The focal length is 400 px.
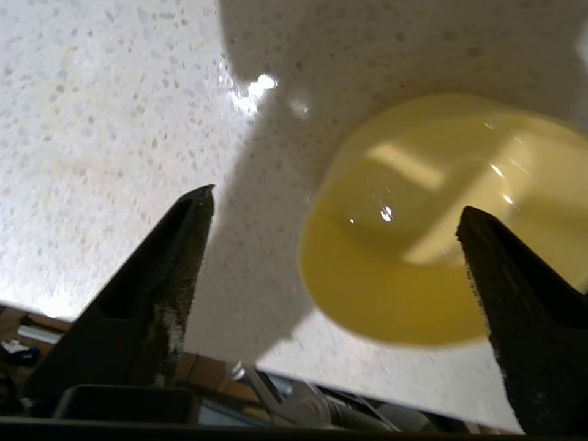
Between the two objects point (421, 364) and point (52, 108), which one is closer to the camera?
point (52, 108)

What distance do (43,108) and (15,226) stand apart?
0.275ft

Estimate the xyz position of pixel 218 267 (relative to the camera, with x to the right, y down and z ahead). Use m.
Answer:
(-0.048, 0.030, 0.253)

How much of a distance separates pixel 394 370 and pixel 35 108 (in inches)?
11.43

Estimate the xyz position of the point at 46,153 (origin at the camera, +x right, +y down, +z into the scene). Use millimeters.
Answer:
(-127, -34, 205)

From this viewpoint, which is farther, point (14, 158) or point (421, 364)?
point (421, 364)

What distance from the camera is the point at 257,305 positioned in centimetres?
27.4

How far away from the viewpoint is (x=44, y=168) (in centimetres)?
21.0

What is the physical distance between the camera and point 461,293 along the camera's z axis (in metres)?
0.202

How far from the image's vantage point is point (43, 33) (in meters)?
0.169

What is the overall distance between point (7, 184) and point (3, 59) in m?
0.071

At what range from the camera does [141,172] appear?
21.1cm

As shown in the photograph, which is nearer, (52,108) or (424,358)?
(52,108)

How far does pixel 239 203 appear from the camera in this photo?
22.3 centimetres

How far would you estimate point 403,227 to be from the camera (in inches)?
8.49

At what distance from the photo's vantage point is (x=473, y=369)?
311 millimetres

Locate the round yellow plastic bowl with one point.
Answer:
(459, 220)

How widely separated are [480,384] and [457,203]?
0.190 m
